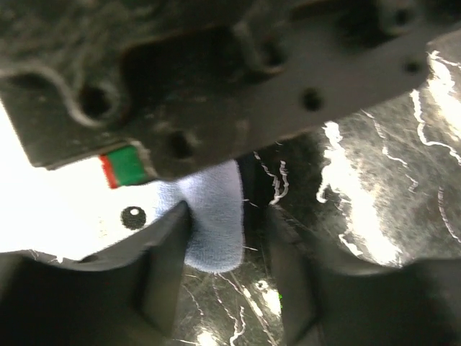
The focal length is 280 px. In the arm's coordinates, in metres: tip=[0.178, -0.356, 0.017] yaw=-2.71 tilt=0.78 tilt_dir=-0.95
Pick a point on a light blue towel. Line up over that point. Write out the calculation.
Light blue towel: at (212, 191)
Going straight down, the gripper lands at: (227, 212)
Error right in the image: about -0.004 m
Error up in the image: about 0.014 m
Image right, in the arm's axes = (cos(yaw), sin(yaw)) = (cos(-2.71), sin(-2.71)) = (-0.908, -0.418)
Image up, in the arm's axes = (-sin(yaw), cos(yaw)) = (0.418, -0.908)
Move = error right * image right + error up * image up = -0.004 * (-0.908, -0.418) + 0.014 * (0.418, -0.908) = (0.009, -0.011) m
Target = tip + move = (0.178, -0.356) + (0.009, -0.011) = (0.187, -0.367) m
Length of the move = sqrt(0.009^2 + (-0.011)^2) = 0.014 m
Lined up already (within 0.02 m)? 0.014 < 0.02, so yes
